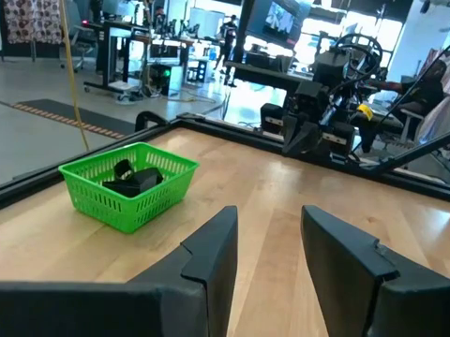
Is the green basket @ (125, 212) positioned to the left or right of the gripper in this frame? left
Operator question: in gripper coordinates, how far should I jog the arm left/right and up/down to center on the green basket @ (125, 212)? left: 150 millimeters, down: 114 millimeters
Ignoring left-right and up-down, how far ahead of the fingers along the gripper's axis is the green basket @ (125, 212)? 226 millimeters
